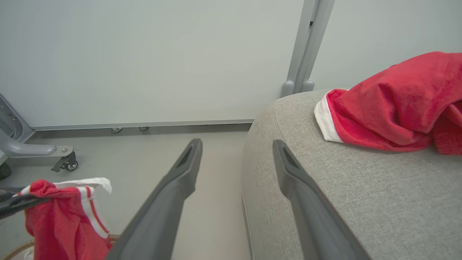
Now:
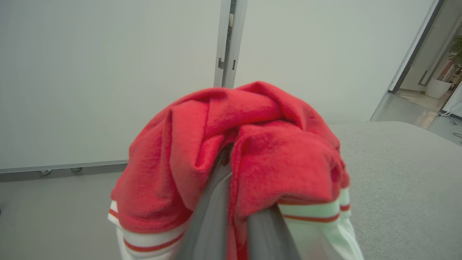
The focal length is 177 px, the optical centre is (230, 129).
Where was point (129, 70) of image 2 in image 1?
[193, 12]
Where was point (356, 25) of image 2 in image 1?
out of view
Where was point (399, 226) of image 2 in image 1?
out of view
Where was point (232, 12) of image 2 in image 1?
out of view
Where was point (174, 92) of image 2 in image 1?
[246, 40]
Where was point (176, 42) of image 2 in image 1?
out of view
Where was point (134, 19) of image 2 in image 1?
out of view
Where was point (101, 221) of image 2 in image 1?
hidden
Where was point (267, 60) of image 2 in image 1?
out of view
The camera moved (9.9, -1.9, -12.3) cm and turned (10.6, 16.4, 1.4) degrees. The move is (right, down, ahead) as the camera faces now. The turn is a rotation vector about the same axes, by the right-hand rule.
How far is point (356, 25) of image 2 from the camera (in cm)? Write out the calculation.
Same point in image 1: out of view, so can't triangulate
Estimated depth ≈ 72.8 cm
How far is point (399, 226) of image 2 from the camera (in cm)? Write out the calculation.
Same point in image 1: out of view, so can't triangulate
Estimated depth ≈ 27.0 cm
